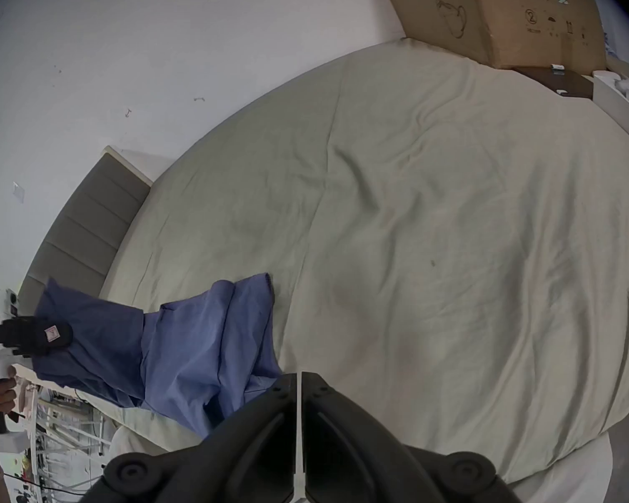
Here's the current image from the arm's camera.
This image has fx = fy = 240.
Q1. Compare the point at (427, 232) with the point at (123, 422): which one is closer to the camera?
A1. point at (427, 232)

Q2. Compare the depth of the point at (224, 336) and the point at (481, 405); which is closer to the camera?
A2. point at (481, 405)

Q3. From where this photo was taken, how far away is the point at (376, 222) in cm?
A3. 24.1

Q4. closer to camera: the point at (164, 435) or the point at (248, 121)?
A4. point at (164, 435)

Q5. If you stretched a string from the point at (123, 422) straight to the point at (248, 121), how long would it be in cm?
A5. 88.5

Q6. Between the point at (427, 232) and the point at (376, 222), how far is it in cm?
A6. 5.4

